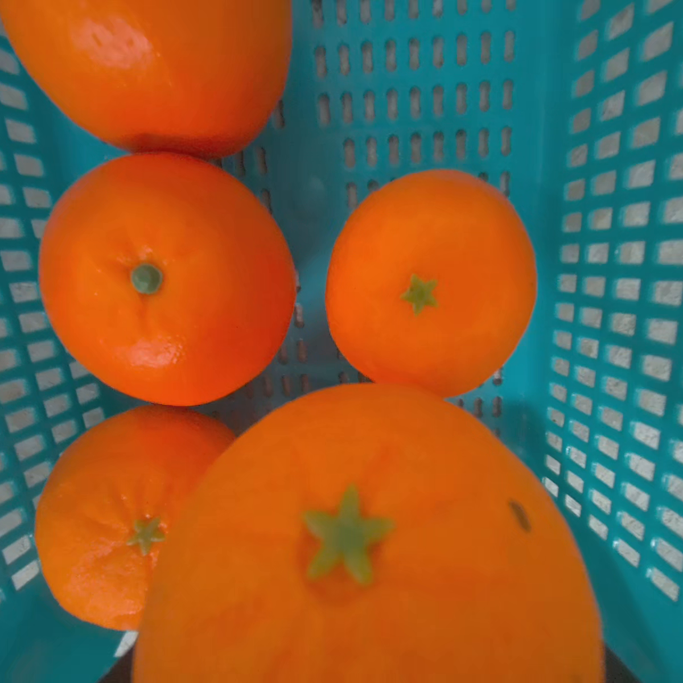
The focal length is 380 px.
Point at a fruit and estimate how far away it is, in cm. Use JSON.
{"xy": [432, 274], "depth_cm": 11.2}
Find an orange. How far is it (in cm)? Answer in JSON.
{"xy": [166, 266], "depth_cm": 10.7}
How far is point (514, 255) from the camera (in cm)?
11.7
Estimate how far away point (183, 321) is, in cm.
10.9
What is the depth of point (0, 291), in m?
0.138
